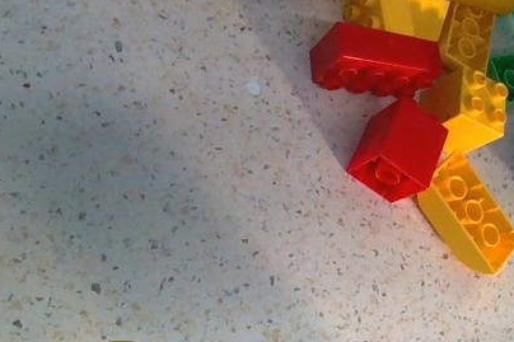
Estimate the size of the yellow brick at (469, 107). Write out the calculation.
Physical span: about 4.4 cm
Endpoints: (451, 71), (487, 143)
Span in the image = sqrt((487 - 451)^2 + (143 - 71)^2) = 80 px
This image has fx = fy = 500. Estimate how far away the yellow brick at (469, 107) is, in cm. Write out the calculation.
Distance = focal length * physical span / span in the image = 500 * 4.4 / 80 = 27.5 cm
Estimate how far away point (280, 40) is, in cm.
26.0
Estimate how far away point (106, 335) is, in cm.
18.9
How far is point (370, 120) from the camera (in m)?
0.267
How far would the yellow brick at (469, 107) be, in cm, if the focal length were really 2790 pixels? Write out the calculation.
Distance = focal length * physical span / span in the image = 2790 * 4.4 / 80 = 153.5 cm
